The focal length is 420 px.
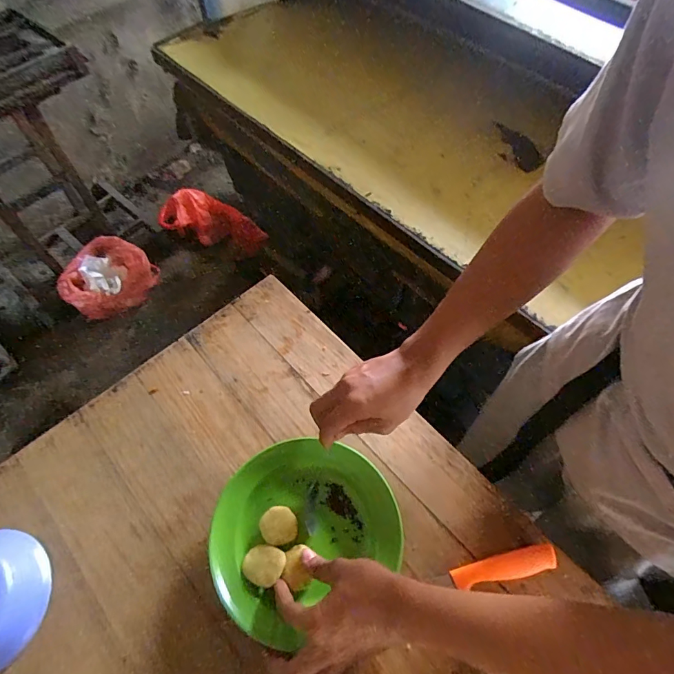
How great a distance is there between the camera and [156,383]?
1.952ft

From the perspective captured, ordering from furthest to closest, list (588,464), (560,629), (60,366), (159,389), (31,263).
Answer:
(31,263) > (60,366) > (159,389) > (588,464) > (560,629)

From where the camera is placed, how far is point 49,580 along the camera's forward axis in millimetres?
482

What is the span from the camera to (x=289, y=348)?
0.618 metres

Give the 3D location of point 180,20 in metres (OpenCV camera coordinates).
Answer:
(-0.591, -1.199, 1.589)

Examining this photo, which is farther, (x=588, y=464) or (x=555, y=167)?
(x=588, y=464)

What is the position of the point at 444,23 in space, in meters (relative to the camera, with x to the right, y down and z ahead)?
(0.240, -0.696, 0.932)

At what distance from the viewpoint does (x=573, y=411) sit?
1.503 feet

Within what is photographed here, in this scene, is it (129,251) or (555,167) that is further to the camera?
(129,251)

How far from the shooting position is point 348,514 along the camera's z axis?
51.2cm

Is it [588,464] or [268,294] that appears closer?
[588,464]

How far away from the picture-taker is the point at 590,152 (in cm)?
32.3

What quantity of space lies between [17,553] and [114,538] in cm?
10.4

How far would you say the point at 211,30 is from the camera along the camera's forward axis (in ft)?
3.474

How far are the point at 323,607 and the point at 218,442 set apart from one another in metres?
0.243

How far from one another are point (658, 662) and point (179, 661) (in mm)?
434

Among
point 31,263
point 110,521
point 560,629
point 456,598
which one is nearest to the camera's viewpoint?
point 560,629

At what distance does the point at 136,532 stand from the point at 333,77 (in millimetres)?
1278

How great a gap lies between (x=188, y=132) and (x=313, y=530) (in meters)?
1.075

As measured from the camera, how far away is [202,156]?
1951mm

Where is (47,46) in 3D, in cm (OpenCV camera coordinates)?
(-75.0, -75.4, 108.9)

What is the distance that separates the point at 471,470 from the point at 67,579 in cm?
49.4

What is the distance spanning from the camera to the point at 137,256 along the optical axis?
1509 millimetres
